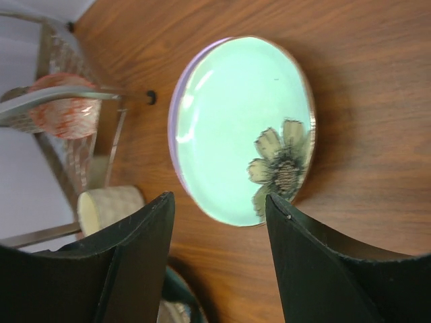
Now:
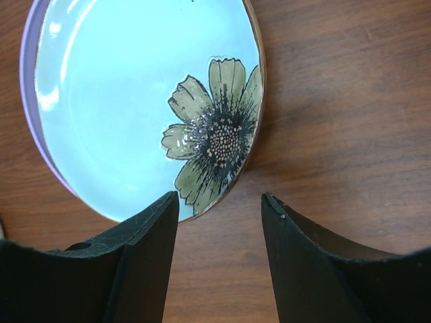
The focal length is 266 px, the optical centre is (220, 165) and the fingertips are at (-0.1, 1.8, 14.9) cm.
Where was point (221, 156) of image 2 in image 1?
[283, 186]
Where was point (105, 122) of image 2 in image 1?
[213, 150]
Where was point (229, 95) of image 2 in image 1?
[293, 145]
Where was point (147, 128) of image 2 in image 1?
[239, 158]
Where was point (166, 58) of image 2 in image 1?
[256, 114]
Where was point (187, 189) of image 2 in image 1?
[260, 204]
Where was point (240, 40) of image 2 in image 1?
[302, 110]
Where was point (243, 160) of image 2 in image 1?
[296, 192]
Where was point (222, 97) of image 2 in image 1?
[289, 145]
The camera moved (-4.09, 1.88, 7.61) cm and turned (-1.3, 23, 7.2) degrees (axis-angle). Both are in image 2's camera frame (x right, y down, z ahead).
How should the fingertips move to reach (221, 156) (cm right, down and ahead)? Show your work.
Match in image 1: (283, 186)
Lens distortion: small
Without the rotation = (283, 186) rotated by (1.3, -23, -7.2) degrees = (177, 178)
Disparity in x = 177 - 221 = -44 px
Pixels from centre = 177 - 220 = -43 px
Depth = (focal length * move right - pixels from centre * move ahead) / disparity = (266 * (-4.09) - (-43) * 7.61) / (-44) = (-1087.94 - (-327.23)) / (-44) = -760.71 / (-44) = 17.3 cm
Right of the camera = (x - centre x) * depth / focal length = (221 - 220) * 17.3 / 266 = 0.1 cm
Down from the camera = (y - centre y) * depth / focal length = (156 - 165) * 17.3 / 266 = -0.6 cm
Offset = (right, down, depth) - fingertips = (0.1, -0.6, 17.3) - (-0.1, 1.8, 14.9) = (0.2, -2.4, 2.4) cm
Between the fingers? no
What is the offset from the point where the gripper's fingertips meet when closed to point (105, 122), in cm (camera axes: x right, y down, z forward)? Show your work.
Match in image 1: (213, 150)
Lens distortion: small
Without the rotation = (213, 150) rotated by (1.3, -23, -7.2) degrees = (96, 150)
Disparity in y = 150 - 122 = 28 px
Pixels from centre = 150 - 165 = -15 px
Depth = (focal length * move down - pixels from centre * move ahead) / disparity = (266 * 1.88 - (-15) * 7.61) / 28 = (500.08 - (-114.15)) / 28 = 614.23 / 28 = 21.9 cm
Right of the camera = (x - centre x) * depth / focal length = (105 - 220) * 21.9 / 266 = -9.5 cm
Down from the camera = (y - centre y) * depth / focal length = (122 - 165) * 21.9 / 266 = -3.5 cm
Offset = (right, down, depth) - fingertips = (-9.5, -3.5, 21.9) - (-0.1, 1.8, 14.9) = (-9.4, -5.3, 7.0) cm
Between the fingers? no
